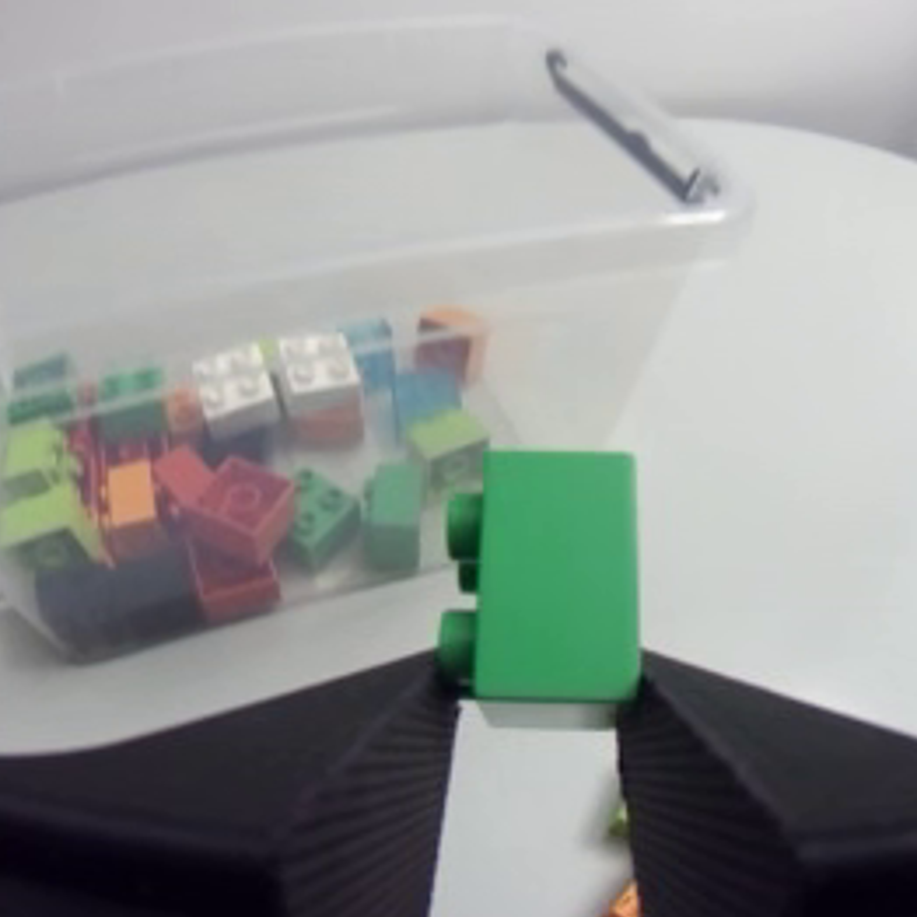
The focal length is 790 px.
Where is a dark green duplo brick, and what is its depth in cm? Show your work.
Pixel: (565, 568)
Edges: (535, 706), (543, 454)
Apparent size = √((543 - 535)² + (706 - 454)²) = 252 px
Real size ≈ 3.4 cm
Distance from the camera = focal length × real size / apparent size = 790 × 3.4 / 252 = 10.7 cm
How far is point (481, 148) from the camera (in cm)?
35.3
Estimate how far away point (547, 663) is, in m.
0.10
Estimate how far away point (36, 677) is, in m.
0.27
